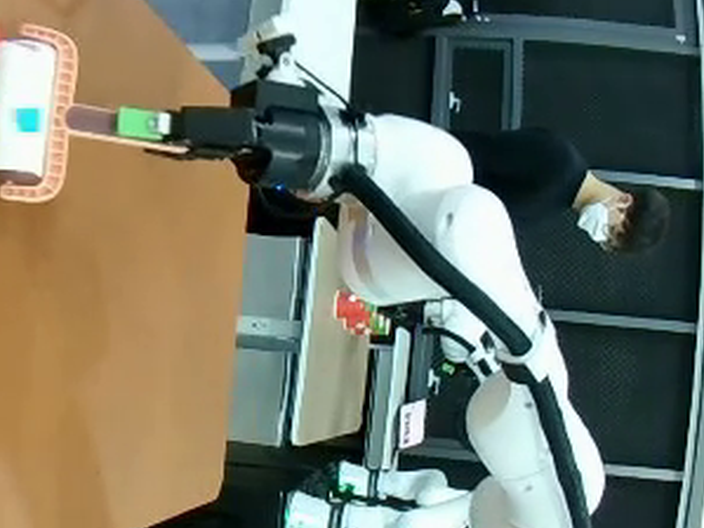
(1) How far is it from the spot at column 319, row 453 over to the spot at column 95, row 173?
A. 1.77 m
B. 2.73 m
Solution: A.
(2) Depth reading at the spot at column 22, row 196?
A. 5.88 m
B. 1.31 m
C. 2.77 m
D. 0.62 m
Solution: D.
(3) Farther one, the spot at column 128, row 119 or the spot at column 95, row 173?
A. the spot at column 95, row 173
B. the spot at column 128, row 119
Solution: A.
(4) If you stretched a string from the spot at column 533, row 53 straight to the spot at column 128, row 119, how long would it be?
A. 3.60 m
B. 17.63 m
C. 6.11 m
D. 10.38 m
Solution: A.
